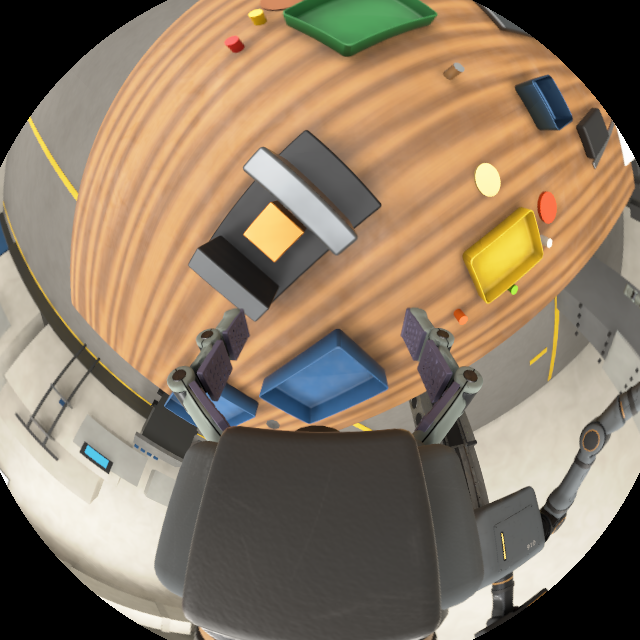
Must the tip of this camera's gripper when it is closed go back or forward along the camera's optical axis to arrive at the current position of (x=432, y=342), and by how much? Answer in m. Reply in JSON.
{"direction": "back", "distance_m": 0.040}

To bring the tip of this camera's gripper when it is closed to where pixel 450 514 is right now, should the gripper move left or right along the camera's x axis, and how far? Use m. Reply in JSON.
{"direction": "right", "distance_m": 0.025}

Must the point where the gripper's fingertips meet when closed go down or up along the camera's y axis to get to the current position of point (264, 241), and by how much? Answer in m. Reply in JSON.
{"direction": "up", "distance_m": 0.087}

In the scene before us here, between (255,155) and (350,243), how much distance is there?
10.5 cm

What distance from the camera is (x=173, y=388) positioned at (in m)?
0.076

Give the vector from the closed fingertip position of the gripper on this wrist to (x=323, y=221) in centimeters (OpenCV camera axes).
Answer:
(0.0, -7.7, 1.3)

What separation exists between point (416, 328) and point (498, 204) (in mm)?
300

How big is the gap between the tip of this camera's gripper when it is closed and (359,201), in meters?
0.164

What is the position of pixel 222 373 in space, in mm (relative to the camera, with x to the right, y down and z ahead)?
(-53, 29, 105)

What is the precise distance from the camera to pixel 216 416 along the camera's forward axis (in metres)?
0.067

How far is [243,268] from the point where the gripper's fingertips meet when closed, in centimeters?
15.4

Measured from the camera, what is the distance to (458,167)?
19.6 centimetres

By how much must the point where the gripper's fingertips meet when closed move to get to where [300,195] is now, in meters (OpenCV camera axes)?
(-0.018, -0.095, 0.002)

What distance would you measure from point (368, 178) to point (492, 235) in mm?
203

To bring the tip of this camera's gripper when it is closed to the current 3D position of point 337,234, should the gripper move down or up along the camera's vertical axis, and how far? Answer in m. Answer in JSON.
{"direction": "up", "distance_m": 0.068}

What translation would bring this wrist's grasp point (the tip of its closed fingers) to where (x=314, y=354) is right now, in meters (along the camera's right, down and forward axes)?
(-0.012, 0.057, 0.214)

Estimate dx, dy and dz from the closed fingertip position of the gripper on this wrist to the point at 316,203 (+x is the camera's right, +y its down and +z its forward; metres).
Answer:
(-0.006, -0.089, 0.005)

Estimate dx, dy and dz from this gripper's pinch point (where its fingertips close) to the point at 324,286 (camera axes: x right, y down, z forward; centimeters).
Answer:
(0.4, -5.1, 17.8)

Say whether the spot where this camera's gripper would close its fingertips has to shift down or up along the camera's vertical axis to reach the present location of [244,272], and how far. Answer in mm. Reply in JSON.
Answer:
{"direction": "up", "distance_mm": 58}

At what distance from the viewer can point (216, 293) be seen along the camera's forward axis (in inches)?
13.09
